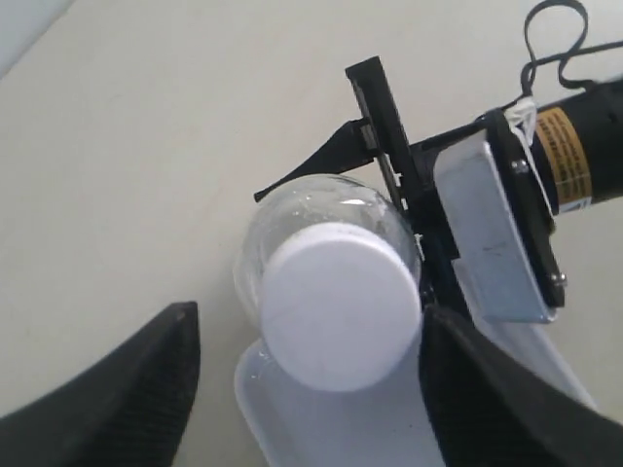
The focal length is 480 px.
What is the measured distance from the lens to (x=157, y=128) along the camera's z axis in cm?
37.8

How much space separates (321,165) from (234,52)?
0.191 metres

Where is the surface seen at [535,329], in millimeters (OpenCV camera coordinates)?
(150, 78, 321)

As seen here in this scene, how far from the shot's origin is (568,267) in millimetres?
332

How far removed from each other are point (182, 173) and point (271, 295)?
0.941 feet

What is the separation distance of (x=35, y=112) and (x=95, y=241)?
12.1cm

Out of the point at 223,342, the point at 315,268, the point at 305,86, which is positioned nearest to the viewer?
the point at 315,268

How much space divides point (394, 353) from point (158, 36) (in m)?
0.373

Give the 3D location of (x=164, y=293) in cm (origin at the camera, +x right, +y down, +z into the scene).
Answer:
(-10.6, 5.9, 34.8)

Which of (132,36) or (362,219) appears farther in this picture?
(132,36)

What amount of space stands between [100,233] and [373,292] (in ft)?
1.028

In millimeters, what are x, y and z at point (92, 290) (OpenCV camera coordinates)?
(-158, 57, 352)

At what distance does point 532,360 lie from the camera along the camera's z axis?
31.7 centimetres

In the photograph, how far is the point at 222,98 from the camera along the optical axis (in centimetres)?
38.0

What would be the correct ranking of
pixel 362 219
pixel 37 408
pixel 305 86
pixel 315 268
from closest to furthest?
pixel 37 408
pixel 315 268
pixel 362 219
pixel 305 86

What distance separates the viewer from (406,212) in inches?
9.01

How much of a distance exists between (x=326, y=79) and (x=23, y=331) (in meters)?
0.292

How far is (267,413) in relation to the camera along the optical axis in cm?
31.9

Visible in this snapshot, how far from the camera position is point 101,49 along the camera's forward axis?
397 mm

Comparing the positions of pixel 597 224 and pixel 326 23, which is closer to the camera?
pixel 597 224

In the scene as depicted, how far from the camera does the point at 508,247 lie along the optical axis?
0.160 m

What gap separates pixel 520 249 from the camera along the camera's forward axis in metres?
0.158

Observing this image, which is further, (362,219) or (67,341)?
(67,341)
